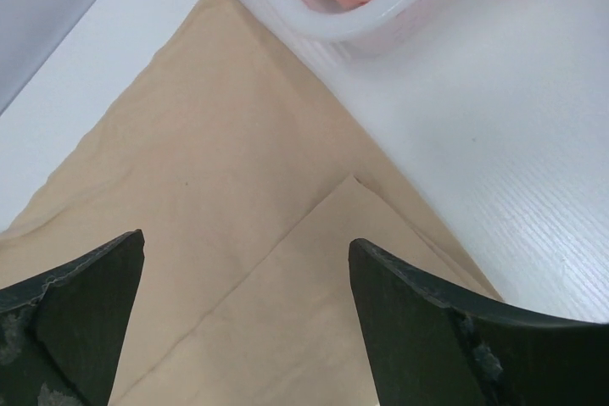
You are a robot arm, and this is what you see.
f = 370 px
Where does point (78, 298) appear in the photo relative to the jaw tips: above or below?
below
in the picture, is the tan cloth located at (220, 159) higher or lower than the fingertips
higher
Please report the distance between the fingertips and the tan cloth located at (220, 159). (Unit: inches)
~7.4 inches
